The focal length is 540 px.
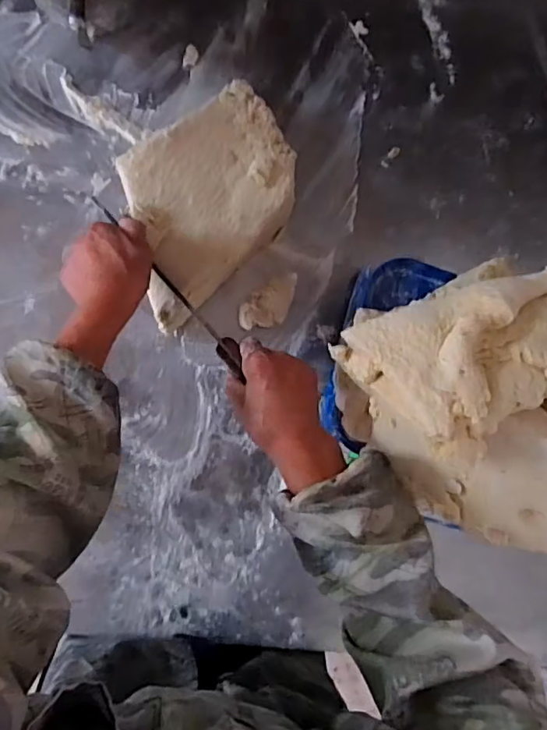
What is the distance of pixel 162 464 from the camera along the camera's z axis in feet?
2.238

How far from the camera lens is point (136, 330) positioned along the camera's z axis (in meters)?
0.672

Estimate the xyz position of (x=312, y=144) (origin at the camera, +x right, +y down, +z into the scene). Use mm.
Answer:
(52, -298, 731)

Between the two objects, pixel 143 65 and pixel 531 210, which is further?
pixel 531 210

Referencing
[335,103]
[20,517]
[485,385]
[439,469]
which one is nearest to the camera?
[20,517]

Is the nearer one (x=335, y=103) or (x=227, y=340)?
(x=227, y=340)

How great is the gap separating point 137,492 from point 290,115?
535 mm

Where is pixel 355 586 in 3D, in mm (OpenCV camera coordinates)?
(65, 175, 427)

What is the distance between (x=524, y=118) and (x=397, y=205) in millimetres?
223

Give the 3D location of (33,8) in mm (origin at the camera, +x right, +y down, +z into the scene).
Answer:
(-296, -440, 667)

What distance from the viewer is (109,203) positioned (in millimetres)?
682

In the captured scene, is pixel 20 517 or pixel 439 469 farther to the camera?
pixel 439 469

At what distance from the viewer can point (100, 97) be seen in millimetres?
674

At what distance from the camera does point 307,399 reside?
1.621 ft

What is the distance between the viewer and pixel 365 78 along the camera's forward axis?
0.733 meters

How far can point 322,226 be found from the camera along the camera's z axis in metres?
0.731

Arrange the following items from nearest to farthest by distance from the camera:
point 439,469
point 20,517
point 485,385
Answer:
point 20,517, point 485,385, point 439,469

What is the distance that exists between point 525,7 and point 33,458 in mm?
872

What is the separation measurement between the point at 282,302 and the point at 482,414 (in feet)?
1.053

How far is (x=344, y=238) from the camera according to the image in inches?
28.54

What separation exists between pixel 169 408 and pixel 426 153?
19.12 inches

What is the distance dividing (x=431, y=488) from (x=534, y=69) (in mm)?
631

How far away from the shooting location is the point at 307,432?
47.3cm
